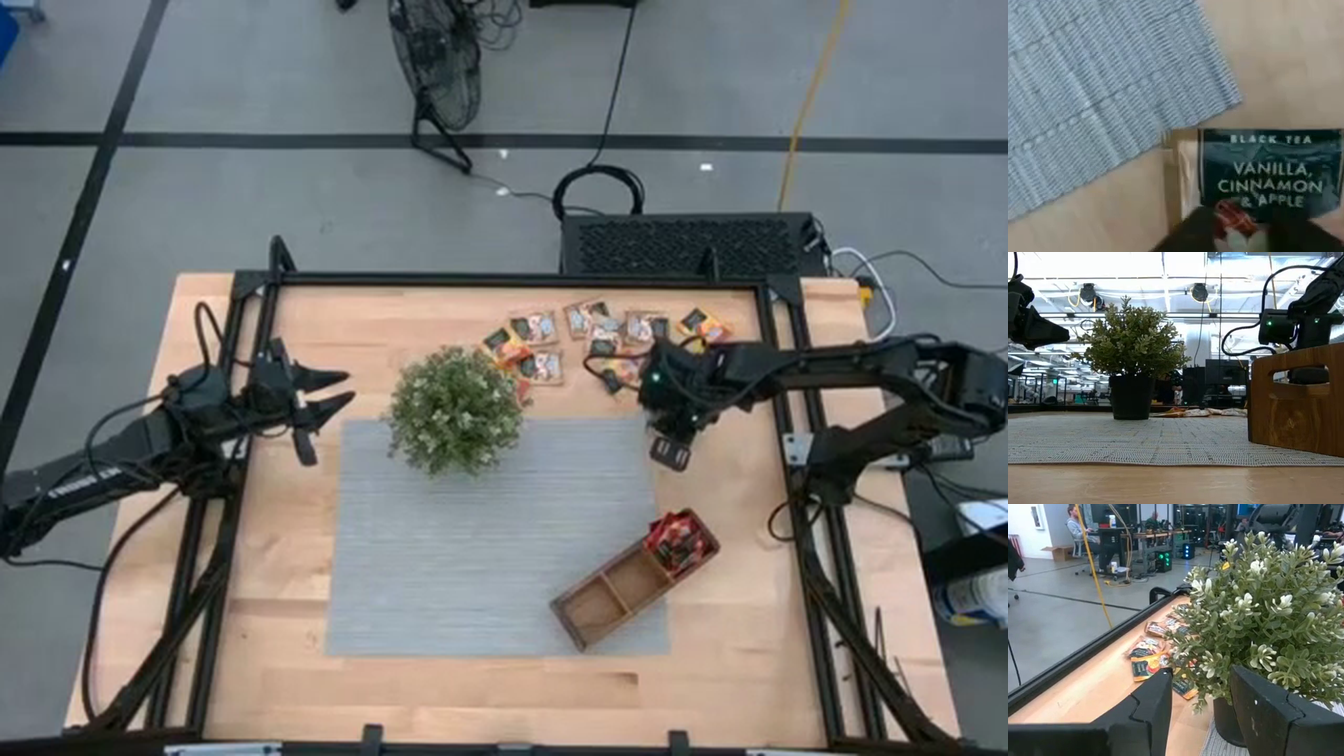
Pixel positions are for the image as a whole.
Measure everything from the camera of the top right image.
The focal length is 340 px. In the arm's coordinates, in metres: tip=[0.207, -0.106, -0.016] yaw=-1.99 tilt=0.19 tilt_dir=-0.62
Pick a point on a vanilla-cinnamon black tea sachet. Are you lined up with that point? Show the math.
Vanilla-cinnamon black tea sachet: at (1282, 202)
Going straight down, the gripper lands at: (1239, 215)
Gap right in the picture ≈ 0.009 m
Gap up in the picture ≈ 0.010 m
Picture right, in the arm's axes = (cos(yaw), sin(yaw)) = (cos(-1.99), sin(-1.99)) = (-0.407, -0.913)
Picture up, in the arm's axes = (-sin(yaw), cos(yaw)) = (0.913, -0.407)
Move = gap right × picture right + gap up × picture up = 0.009 × (-0.407, -0.913) + 0.010 × (0.913, -0.407) = (0.005, -0.012) m
Goal = tip + move = (0.207, -0.106) + (0.005, -0.012) = (0.212, -0.118) m
Distance to move = √(0.005² + (-0.012)²) = 0.013 m
Lined up (within 0.02 m)? 0.013 < 0.02, so yes
